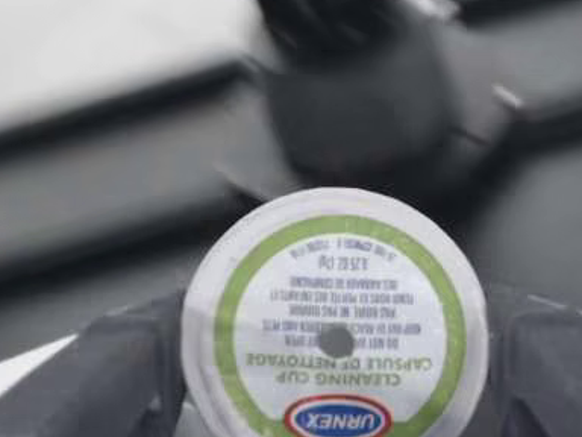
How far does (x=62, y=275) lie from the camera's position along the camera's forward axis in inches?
25.98

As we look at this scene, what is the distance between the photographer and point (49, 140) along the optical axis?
2.560 feet

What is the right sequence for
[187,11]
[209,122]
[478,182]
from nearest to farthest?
[478,182], [209,122], [187,11]

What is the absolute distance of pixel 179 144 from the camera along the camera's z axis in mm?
724

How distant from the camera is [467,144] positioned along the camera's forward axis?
59.1cm

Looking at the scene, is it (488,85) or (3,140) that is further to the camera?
(3,140)

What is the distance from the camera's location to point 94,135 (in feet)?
2.519

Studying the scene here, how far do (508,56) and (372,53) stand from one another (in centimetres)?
15.9

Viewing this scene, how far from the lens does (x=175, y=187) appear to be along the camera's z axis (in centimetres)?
68.9

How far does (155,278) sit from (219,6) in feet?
1.059

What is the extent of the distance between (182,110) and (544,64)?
275 millimetres

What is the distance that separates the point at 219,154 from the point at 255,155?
0.204 ft

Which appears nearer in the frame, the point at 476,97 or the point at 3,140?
the point at 476,97

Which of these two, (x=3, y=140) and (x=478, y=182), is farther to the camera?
(x=3, y=140)

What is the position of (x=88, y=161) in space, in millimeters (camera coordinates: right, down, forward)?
(-152, -43, 745)

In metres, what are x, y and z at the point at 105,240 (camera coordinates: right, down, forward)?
(-0.123, 0.015, 0.650)

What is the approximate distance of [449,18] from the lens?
0.728 meters

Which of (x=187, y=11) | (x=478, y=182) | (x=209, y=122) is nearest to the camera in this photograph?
(x=478, y=182)

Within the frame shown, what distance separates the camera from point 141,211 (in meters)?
0.662

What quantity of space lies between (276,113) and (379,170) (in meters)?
0.073

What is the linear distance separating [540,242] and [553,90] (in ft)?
0.435

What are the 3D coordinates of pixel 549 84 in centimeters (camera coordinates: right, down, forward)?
(17.3, -9.0, 64.6)

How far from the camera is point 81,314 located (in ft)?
2.056
